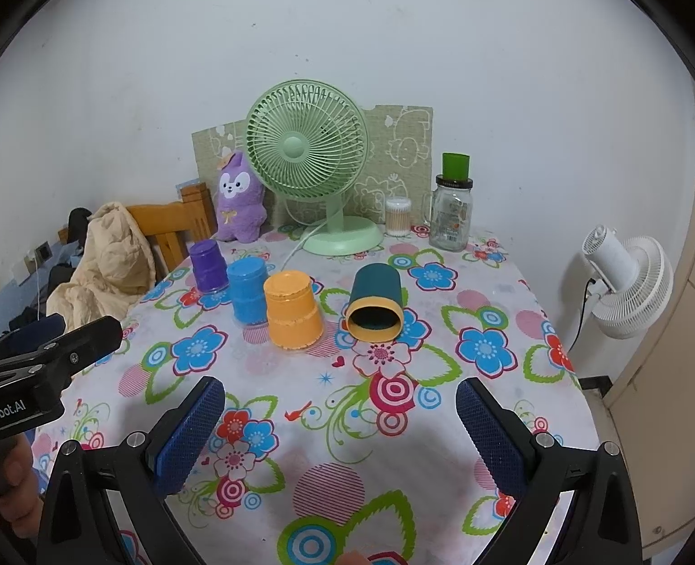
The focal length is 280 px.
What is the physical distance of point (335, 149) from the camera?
396 millimetres

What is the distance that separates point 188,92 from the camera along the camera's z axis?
1.697ft

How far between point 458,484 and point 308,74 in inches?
28.80

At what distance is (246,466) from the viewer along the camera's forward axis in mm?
198

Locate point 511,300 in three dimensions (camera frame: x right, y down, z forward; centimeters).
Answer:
(25.8, 2.5, 38.3)

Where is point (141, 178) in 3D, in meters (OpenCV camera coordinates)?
(-0.641, -0.340, 0.654)

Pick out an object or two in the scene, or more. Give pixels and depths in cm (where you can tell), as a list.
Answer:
- white fan (627, 284)
- green lid (456, 167): 45.0 cm
- green desk fan (311, 160): 40.1 cm
- cotton swab jar (397, 216): 57.1 cm

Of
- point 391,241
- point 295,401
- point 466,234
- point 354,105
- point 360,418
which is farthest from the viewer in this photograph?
point 391,241

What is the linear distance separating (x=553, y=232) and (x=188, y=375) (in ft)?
2.797

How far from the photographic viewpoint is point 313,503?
0.560ft

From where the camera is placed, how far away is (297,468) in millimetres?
199

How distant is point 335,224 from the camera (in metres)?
0.564

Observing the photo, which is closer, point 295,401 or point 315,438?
point 315,438

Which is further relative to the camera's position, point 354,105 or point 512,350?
point 354,105

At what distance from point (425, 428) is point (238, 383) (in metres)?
0.206

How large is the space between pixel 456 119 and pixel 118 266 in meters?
0.933

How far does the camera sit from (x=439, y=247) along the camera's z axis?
53.4 cm

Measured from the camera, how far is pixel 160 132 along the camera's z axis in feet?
1.895
